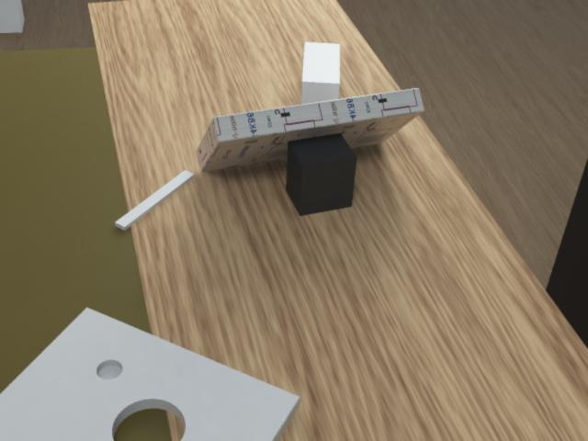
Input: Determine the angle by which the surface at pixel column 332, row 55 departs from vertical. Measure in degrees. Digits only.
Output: 90
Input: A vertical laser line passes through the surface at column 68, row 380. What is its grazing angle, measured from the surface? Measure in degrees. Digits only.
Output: 90
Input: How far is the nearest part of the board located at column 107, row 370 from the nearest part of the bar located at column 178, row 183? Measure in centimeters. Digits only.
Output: 8.4
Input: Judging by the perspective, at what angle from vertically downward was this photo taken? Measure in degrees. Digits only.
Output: 51
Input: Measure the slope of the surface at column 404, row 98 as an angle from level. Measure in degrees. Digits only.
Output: 42
